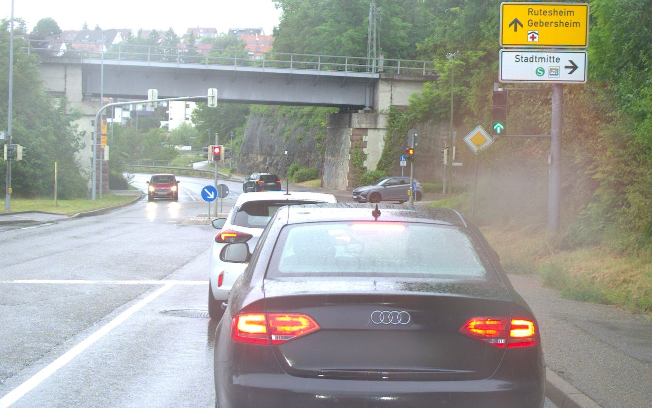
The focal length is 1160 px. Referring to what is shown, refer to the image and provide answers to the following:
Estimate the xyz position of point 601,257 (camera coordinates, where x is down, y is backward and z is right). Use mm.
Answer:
(948, -19112, 4566)

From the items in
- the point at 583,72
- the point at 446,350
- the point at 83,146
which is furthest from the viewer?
the point at 83,146

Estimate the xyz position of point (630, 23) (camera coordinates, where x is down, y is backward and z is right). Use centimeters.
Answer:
(-363, -2416, 637)

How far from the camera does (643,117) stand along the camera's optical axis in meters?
19.2

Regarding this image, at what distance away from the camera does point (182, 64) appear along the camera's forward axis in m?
77.2

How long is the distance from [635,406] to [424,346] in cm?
278

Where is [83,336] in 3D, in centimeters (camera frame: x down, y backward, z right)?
(133, -1143, -236)

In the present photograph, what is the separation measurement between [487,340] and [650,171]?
45.3 ft

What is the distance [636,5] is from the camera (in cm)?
2083

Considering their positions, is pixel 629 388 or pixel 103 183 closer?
pixel 629 388

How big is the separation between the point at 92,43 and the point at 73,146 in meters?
12.0

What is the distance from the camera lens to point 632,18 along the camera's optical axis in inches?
823

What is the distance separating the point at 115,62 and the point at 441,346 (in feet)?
239

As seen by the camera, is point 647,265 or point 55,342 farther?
point 647,265

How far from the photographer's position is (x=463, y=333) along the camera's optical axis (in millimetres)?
5543

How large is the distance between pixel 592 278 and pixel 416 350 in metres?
10.7

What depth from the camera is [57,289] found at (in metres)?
16.7

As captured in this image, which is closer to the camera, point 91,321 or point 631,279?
point 91,321

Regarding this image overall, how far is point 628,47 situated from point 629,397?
673 inches

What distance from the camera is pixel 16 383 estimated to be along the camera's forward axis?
874cm

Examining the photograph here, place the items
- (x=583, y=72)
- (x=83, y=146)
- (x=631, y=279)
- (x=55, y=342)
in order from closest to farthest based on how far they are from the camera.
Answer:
(x=55, y=342), (x=631, y=279), (x=583, y=72), (x=83, y=146)

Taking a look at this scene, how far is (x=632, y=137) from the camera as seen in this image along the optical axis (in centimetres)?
1985

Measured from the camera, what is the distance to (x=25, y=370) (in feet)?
30.7
